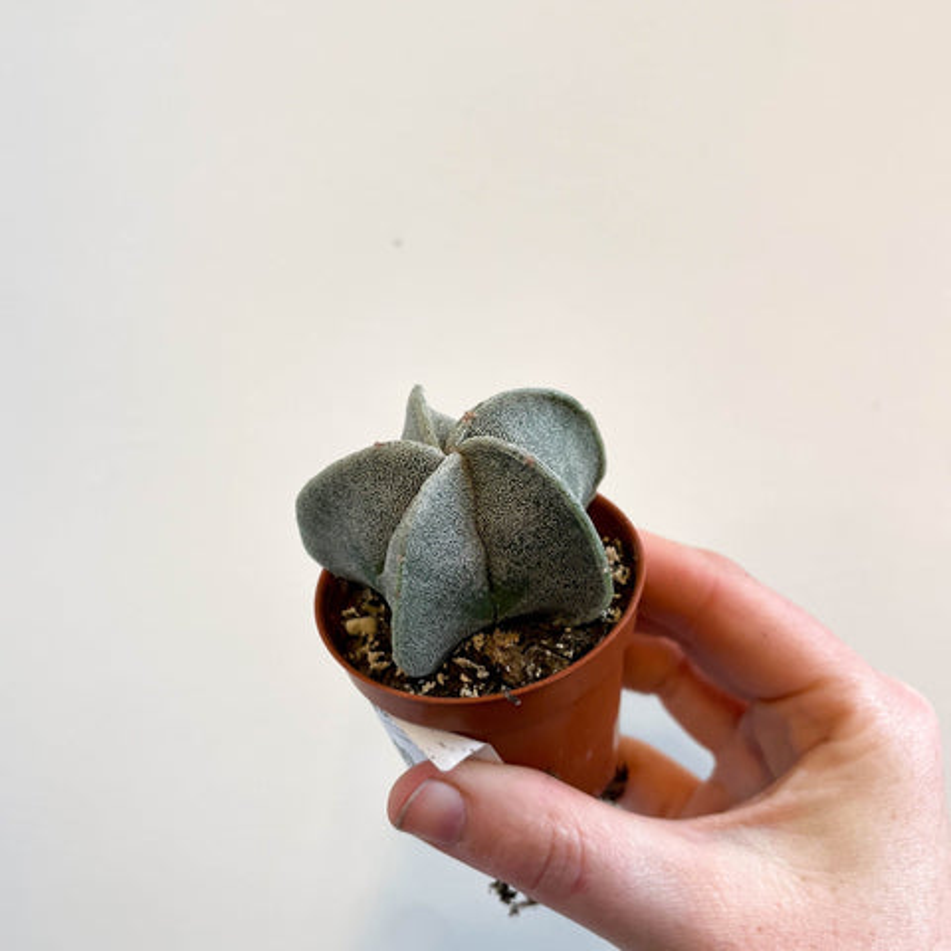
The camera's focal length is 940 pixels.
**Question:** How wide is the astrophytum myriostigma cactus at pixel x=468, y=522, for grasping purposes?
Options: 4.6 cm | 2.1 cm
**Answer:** 4.6 cm

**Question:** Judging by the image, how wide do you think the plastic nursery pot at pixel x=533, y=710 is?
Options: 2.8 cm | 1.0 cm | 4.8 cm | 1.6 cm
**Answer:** 4.8 cm

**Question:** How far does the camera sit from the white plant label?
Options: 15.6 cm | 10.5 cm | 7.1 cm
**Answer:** 15.6 cm

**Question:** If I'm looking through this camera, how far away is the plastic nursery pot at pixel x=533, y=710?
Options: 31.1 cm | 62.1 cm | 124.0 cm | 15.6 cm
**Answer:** 15.6 cm

